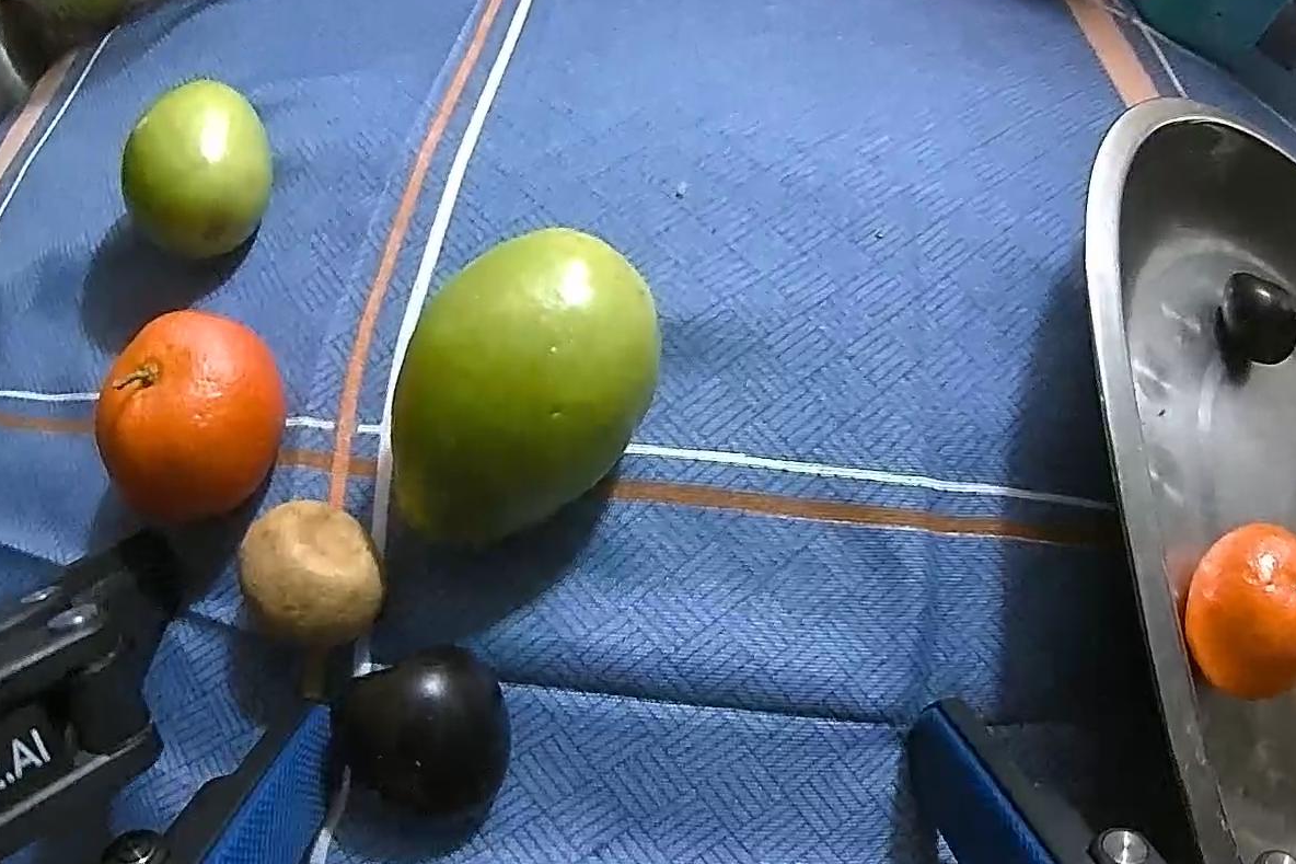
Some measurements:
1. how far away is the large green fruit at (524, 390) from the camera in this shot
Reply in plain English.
The depth is 9.0 centimetres.
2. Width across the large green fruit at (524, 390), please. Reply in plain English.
About 3.6 centimetres, judging by the image.
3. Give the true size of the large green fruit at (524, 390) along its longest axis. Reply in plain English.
5.2 centimetres, roughly.
